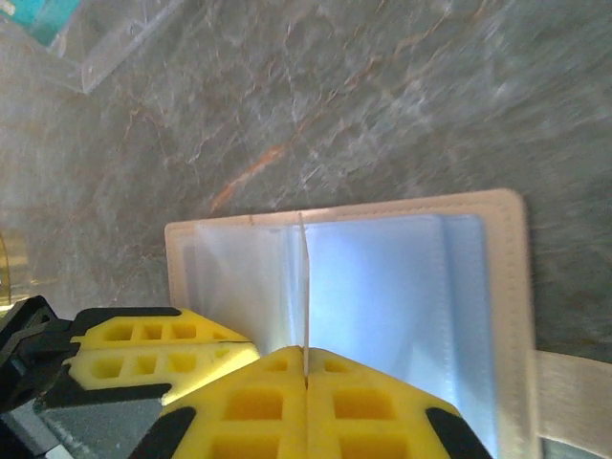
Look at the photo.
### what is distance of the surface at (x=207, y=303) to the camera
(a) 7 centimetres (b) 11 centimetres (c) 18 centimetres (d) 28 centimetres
(c) 18 centimetres

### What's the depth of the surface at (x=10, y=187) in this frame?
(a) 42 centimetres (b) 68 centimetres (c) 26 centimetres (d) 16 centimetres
(a) 42 centimetres

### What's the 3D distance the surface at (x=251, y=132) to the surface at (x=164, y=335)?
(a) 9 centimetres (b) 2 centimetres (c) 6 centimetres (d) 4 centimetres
(a) 9 centimetres

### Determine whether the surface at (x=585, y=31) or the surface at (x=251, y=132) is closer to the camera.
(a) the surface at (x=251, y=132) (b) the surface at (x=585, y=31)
(b) the surface at (x=585, y=31)

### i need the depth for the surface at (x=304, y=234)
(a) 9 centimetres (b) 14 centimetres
(b) 14 centimetres

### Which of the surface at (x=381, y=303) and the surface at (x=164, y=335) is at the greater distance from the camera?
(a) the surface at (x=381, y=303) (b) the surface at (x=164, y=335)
(b) the surface at (x=164, y=335)

